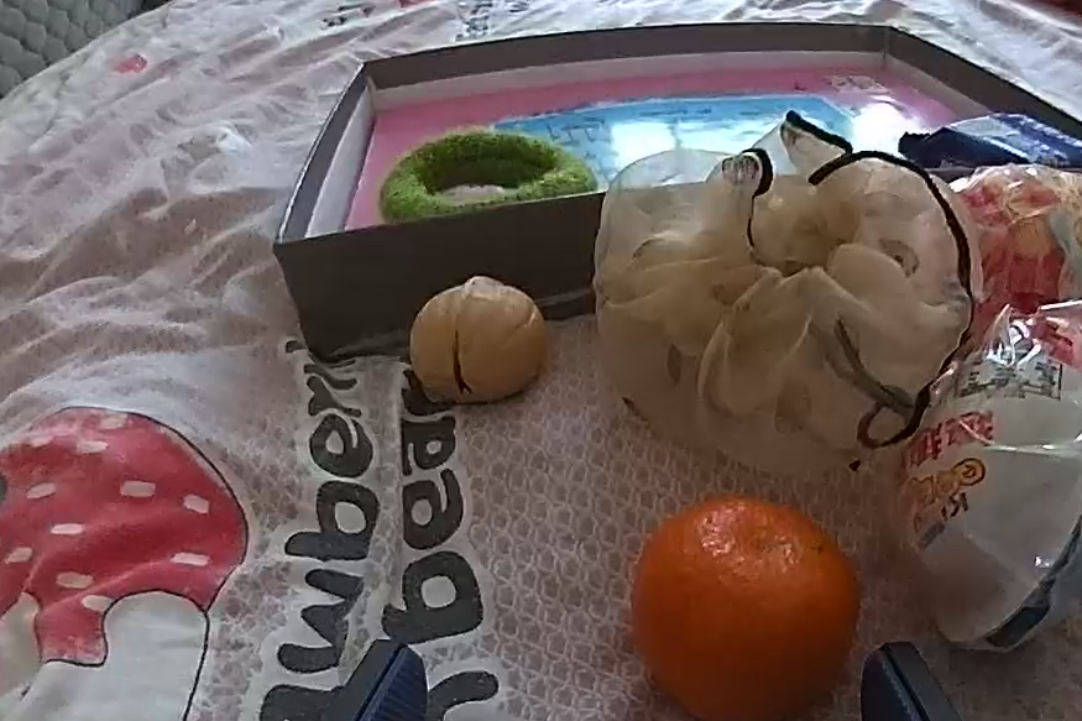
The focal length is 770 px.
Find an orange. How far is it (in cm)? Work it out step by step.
Location: (741, 606)
Endpoints: (632, 596), (855, 629)
Size in the image = sqrt((855 - 632)^2 + (629 - 596)^2) = 225 px
Physical size ≈ 3.7 cm
Depth = focal length * physical size / size in the image = 770 * 3.7 / 225 = 12.7 cm
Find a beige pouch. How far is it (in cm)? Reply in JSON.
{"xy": [783, 322], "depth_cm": 14.3}
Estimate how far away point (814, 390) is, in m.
0.135
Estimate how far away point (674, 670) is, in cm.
12.1
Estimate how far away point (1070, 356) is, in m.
0.122
